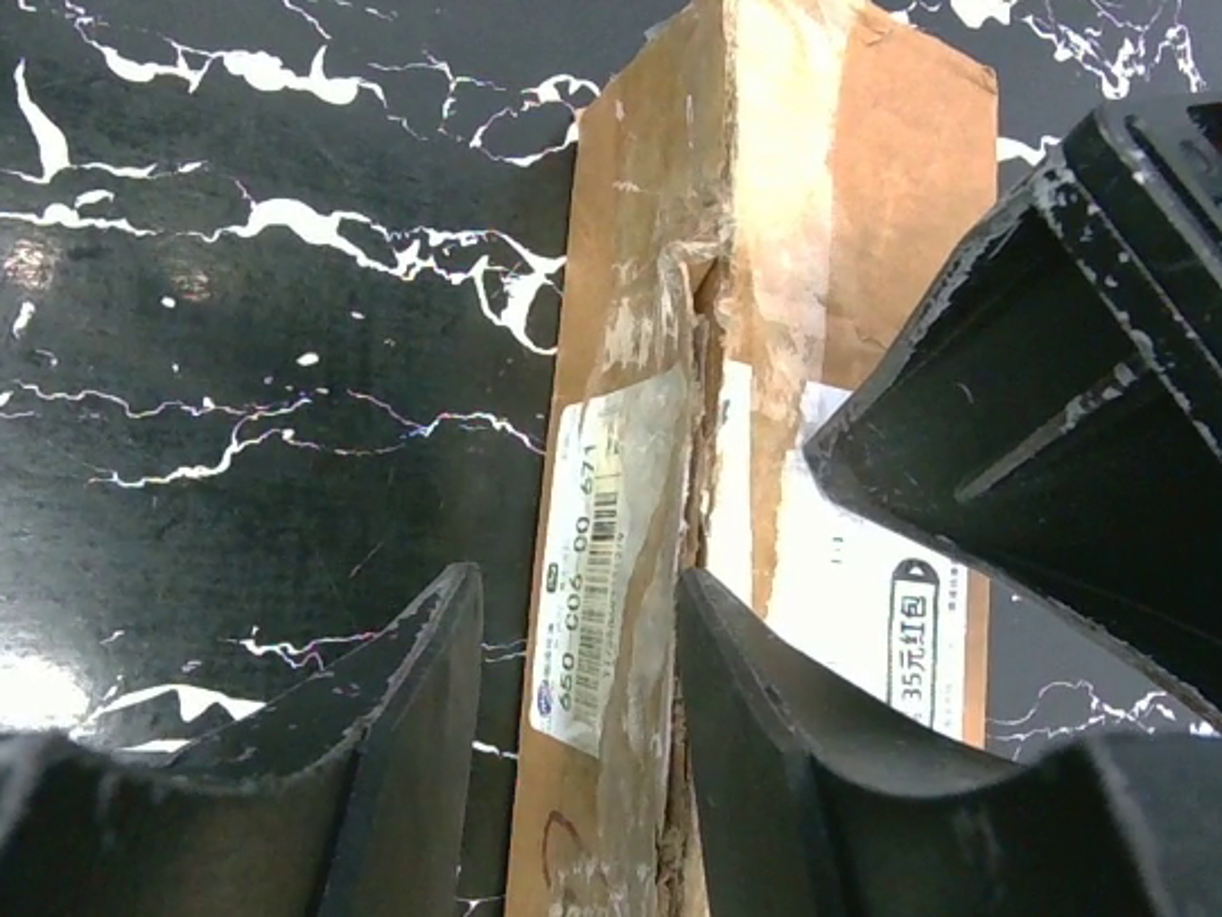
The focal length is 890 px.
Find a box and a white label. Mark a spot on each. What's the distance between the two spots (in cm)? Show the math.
Box: at (787, 161), depth ≈ 16.6 cm
White label: at (611, 455), depth ≈ 18.5 cm
Offset across the image ≈ 6.4 cm
Depth offset = 18.5 − 16.6 = 1.9 cm
Total distance = √(offset across the image² + depth offset²) = √(6.4² + 1.9²) = 6.7 cm
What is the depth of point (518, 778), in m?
0.208
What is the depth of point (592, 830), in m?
0.169
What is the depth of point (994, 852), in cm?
4.0
